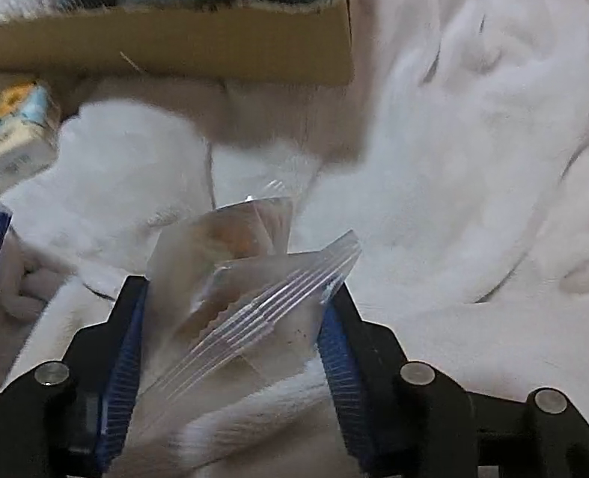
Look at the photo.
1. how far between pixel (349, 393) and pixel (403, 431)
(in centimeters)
1.6 cm.
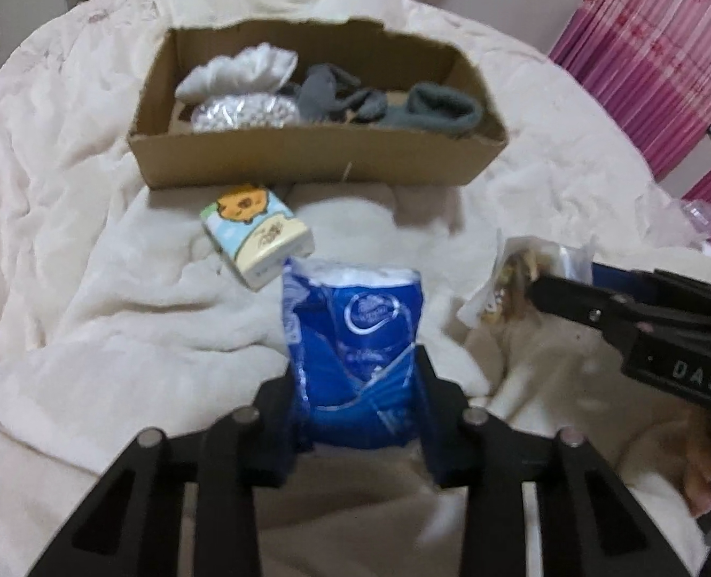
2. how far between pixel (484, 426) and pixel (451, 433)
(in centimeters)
0.9 cm.
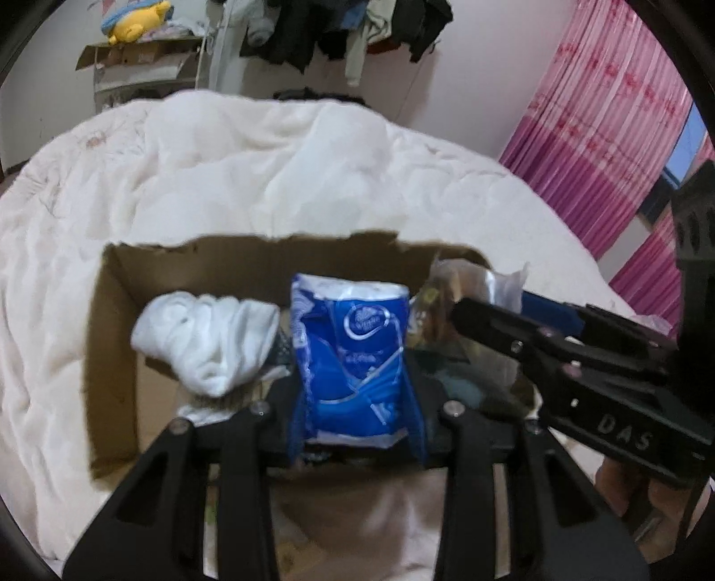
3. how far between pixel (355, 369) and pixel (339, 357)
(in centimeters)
0.7 cm.
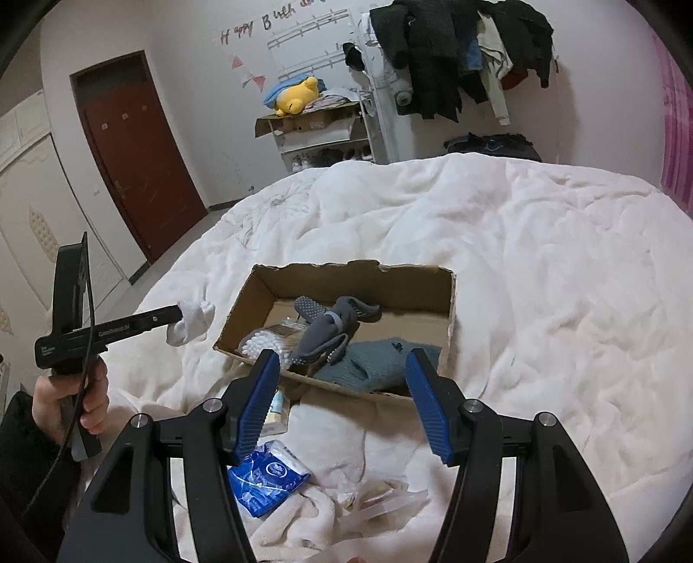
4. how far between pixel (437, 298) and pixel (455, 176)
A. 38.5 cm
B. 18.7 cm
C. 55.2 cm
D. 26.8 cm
A.
